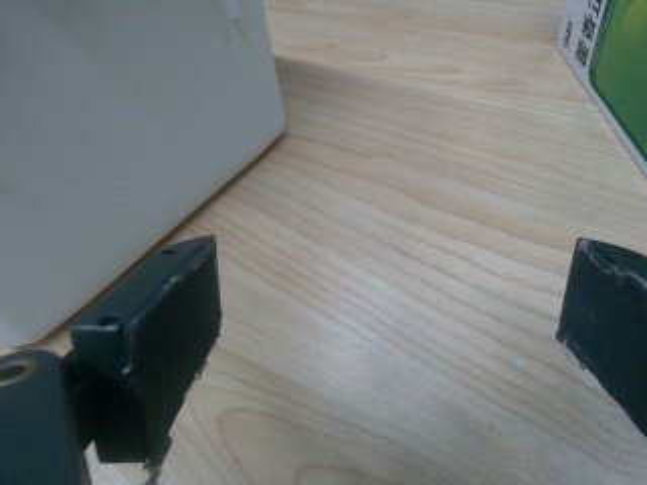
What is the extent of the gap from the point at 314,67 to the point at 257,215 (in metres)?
0.136

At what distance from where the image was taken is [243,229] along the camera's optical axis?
7.47 inches

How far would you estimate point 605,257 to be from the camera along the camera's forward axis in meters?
0.079

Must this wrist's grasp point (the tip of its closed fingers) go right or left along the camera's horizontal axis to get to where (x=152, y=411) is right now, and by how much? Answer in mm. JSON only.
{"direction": "left", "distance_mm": 42}

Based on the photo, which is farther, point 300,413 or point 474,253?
point 474,253

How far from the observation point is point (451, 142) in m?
0.210

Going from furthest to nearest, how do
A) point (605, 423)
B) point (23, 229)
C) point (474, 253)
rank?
point (474, 253), point (23, 229), point (605, 423)

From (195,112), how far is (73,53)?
5.0cm

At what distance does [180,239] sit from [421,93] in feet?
0.499

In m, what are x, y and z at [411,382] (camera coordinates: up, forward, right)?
(-0.043, 0.133, 0.027)

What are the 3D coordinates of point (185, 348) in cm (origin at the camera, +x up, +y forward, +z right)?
(-1.9, 8.0, -2.5)

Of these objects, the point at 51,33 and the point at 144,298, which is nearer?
the point at 144,298

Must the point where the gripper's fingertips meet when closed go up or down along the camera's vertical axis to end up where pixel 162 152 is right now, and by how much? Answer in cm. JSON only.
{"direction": "up", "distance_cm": 4.0}

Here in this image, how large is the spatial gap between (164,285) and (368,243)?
0.357 feet

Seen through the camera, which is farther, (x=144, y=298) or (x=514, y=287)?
(x=514, y=287)

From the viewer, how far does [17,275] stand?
0.144 metres

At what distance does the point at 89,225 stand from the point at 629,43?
8.94 inches

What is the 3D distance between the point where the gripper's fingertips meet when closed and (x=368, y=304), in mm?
45

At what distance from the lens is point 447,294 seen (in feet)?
0.501

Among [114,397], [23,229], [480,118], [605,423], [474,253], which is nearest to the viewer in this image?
[114,397]

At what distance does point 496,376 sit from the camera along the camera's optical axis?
13.0cm

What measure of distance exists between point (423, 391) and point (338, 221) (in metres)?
0.080

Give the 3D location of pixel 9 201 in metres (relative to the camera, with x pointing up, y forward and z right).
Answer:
(0.012, 0.133, -0.091)

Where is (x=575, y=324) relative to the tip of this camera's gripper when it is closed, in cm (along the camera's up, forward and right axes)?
(-1.0, -2.4, 3.7)

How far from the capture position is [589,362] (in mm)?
83

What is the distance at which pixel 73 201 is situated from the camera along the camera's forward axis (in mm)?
149

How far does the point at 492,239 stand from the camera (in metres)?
0.166
